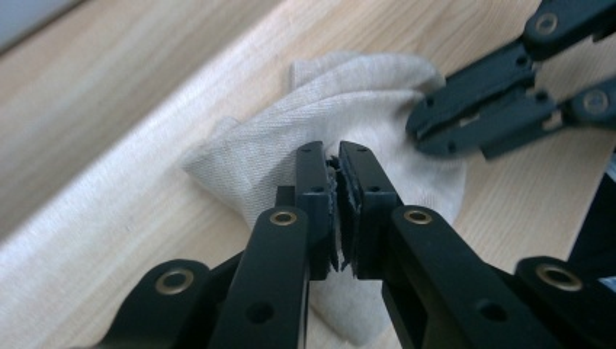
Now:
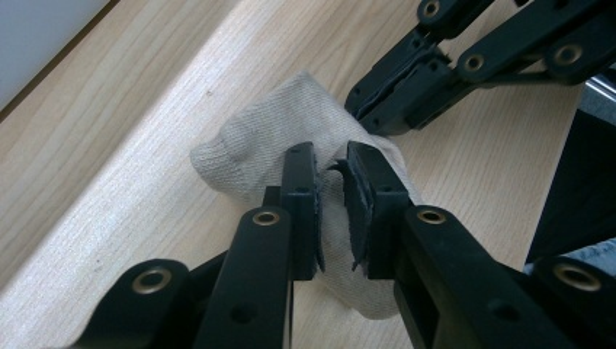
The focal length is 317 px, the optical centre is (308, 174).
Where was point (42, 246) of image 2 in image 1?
[67, 189]
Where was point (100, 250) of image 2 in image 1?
[135, 206]
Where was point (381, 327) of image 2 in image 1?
hidden
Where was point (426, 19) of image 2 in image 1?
[538, 35]
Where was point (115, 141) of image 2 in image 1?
[167, 87]
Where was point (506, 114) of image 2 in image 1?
[552, 145]
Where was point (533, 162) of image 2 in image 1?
[571, 197]
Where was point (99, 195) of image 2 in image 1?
[141, 143]
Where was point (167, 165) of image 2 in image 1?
[223, 125]
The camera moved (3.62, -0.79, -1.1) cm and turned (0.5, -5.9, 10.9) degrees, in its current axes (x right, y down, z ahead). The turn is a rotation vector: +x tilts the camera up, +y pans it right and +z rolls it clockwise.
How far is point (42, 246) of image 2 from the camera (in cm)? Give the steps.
Match in image 1: (67, 189)
Lens distortion: small
Without the rotation = (67, 189) rotated by (-0.5, 5.9, -10.9) degrees = (121, 230)
Shift in x = 121 - 42 = 79 px
Pixels from centre = 121 - 308 = -187 px
Depth = (focal length · move right - pixels from centre · move ahead) / shift = (317 · 3.62 - (-187) · (-1.1)) / 79 = (1147.54 - 205.7) / 79 = 941.84 / 79 = 11.9 cm
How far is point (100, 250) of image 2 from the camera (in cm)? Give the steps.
Match in image 1: (135, 206)
Lens distortion: small
Without the rotation = (135, 206) rotated by (-0.5, 5.9, -10.9) degrees = (184, 235)
Shift in x = 184 - 100 = 84 px
Pixels from centre = 184 - 308 = -124 px
Depth = (focal length · move right - pixels from centre · move ahead) / shift = (317 · 3.62 - (-124) · (-1.1)) / 84 = (1147.54 - 136.4) / 84 = 1011.14 / 84 = 12.0 cm
